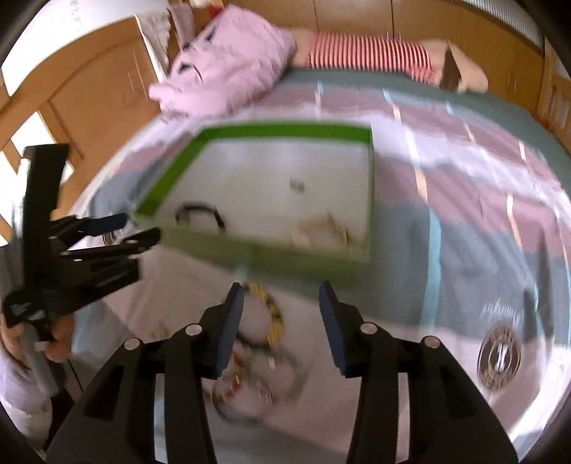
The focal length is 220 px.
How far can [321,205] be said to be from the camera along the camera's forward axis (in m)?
0.280

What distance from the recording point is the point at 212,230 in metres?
0.286

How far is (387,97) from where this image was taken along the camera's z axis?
46.3 centimetres

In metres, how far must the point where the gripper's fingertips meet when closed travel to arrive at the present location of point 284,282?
0.101

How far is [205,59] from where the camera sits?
1.534ft

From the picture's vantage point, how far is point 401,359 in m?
0.062

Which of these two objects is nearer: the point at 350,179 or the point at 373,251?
the point at 373,251

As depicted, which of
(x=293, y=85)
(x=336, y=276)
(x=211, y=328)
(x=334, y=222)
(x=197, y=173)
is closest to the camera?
(x=211, y=328)

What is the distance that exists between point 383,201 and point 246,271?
0.195m

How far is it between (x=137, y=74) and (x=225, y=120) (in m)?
0.413

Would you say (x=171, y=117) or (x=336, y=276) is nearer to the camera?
(x=336, y=276)

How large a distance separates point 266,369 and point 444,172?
36.2 cm

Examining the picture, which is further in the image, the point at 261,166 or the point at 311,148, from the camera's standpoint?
the point at 261,166

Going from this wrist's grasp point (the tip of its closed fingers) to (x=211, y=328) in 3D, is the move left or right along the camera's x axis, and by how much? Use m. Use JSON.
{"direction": "left", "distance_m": 0.030}

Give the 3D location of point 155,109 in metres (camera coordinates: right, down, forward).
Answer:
(-0.452, -0.435, 0.598)

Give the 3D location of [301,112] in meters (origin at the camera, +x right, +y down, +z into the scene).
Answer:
(0.041, -0.270, 0.447)

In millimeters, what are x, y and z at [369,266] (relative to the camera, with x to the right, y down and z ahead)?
(93, 37, 221)

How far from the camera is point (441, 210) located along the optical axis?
0.783ft

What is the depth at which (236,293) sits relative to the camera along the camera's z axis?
0.347 ft

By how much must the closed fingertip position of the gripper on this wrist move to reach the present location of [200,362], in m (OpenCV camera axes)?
(-0.029, 0.008, -0.068)

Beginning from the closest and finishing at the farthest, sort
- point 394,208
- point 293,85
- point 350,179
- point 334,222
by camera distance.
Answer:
point 334,222
point 394,208
point 350,179
point 293,85

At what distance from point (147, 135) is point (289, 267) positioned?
693 millimetres

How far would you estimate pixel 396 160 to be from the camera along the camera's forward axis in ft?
1.016

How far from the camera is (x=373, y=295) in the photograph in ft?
0.663

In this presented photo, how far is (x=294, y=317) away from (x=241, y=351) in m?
0.064

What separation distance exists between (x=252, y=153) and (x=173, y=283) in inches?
9.50

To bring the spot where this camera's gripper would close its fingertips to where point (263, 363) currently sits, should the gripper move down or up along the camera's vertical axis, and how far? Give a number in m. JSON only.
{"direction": "down", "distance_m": 0.088}
